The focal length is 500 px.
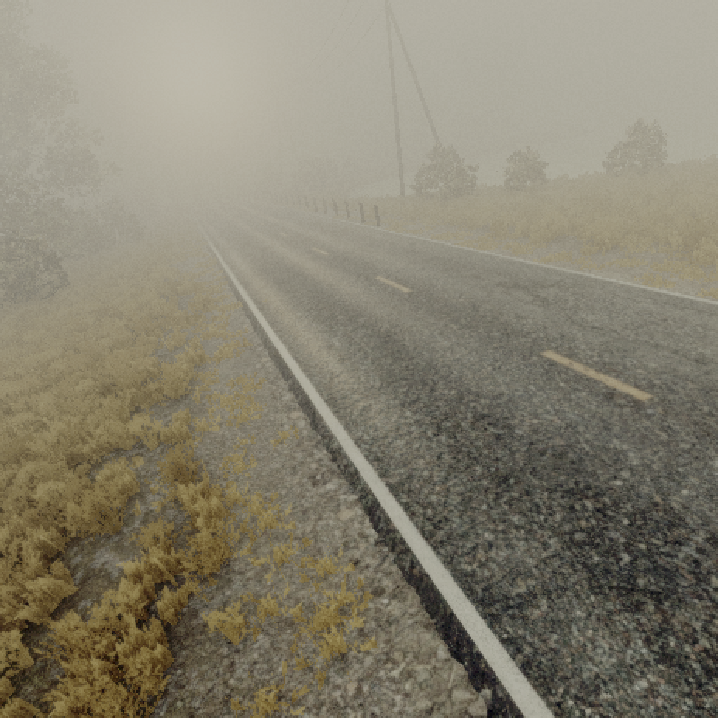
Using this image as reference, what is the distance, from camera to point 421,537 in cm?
502

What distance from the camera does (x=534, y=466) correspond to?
5.60 meters

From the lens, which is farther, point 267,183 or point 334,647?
point 267,183

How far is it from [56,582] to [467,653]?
447cm

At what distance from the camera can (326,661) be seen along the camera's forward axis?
13.5 ft

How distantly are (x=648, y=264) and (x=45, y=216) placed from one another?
28.3 metres

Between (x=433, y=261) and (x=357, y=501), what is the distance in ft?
35.5

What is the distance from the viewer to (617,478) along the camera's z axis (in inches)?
202

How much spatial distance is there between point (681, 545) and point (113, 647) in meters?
5.13

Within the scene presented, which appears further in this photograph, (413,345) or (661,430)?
(413,345)

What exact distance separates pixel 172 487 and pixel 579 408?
5.67 meters

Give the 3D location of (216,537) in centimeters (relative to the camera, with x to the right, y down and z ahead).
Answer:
(-155, 194, 532)

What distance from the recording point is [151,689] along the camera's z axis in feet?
12.7

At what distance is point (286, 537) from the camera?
222 inches

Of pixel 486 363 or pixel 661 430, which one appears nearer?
pixel 661 430

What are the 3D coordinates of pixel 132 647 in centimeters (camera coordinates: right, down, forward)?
(-202, 258, 433)

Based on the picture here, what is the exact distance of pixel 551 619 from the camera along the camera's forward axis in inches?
153

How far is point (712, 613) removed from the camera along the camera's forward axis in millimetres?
3654

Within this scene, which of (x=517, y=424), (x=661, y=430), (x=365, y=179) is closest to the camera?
(x=661, y=430)

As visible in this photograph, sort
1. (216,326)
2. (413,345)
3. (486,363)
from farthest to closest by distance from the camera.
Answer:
1. (216,326)
2. (413,345)
3. (486,363)

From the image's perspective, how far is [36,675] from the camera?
465cm

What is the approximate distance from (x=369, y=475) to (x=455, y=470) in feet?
3.48
